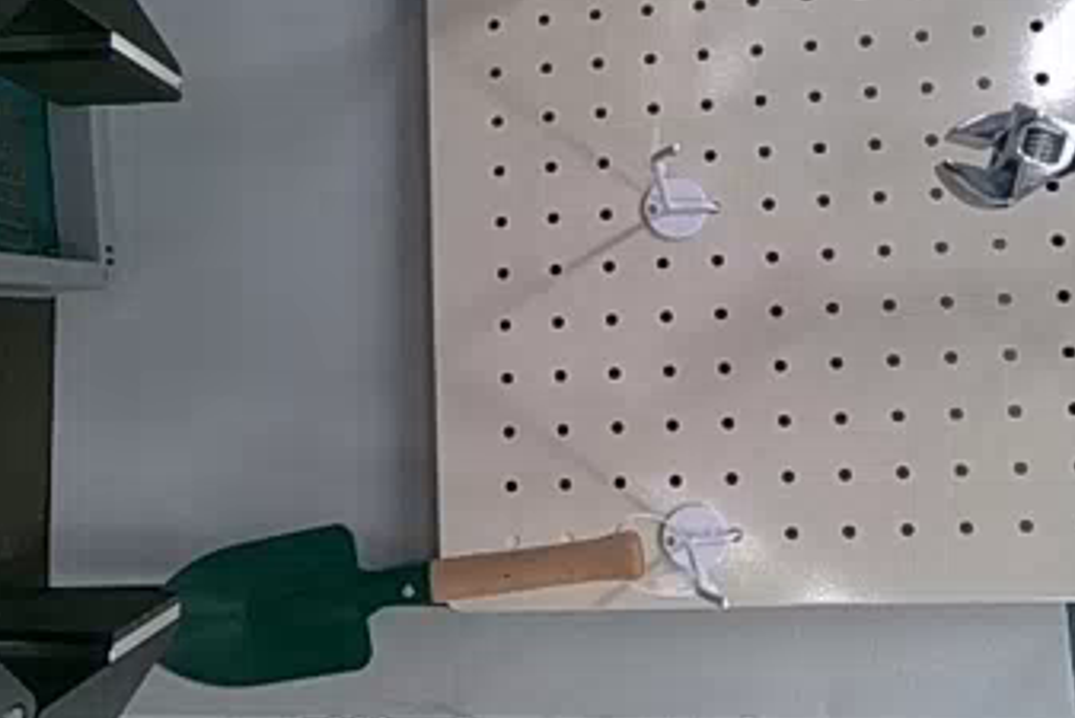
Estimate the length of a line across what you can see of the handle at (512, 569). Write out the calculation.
Actual span ≈ 8.7 cm
Edges: (433, 579), (642, 553)
Span in the image = √((642 − 433)² + (579 − 553)²) = 211 px
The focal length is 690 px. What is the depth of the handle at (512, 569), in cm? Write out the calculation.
Depth = focal length × actual span / span in the image = 690 × 8.7 / 211 = 28.5 cm
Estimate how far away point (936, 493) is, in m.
0.349
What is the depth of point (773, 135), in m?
0.372
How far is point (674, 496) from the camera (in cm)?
36.1
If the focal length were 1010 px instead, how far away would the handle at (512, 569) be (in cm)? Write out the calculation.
Depth = focal length × actual span / span in the image = 1010 × 8.7 / 211 = 41.6 cm
